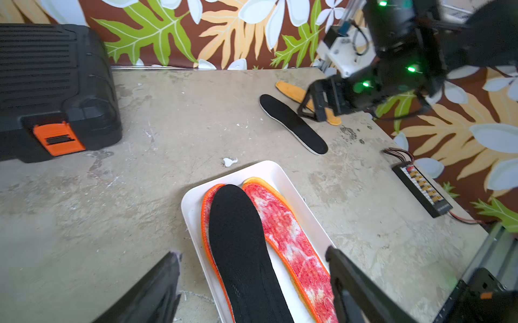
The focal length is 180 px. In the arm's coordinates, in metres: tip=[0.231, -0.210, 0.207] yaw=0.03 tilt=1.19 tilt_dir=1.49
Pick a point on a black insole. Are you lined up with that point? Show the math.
Black insole: pixel (236, 233)
Going straight down, the gripper lands at: (219, 298)
Error right in the image ~ 0.012 m
Error up in the image ~ 0.070 m
Image right, in the arm's axes = (cos(yaw), sin(yaw)) = (cos(0.03), sin(0.03)) = (1.000, 0.030)
Image up, in the arm's axes = (-sin(yaw), cos(yaw)) = (-0.030, 1.000)
Move = error right * image right + error up * image up = 0.012 * (1.000, 0.030) + 0.070 * (-0.030, 1.000) = (0.010, 0.070) m
Goal = tip + move = (0.231, -0.210) + (0.010, 0.070) = (0.241, -0.140) m
Distance to move = sqrt(0.010**2 + 0.070**2) = 0.071 m
Lined up (within 0.02 m)? 0.071 >= 0.02, so no
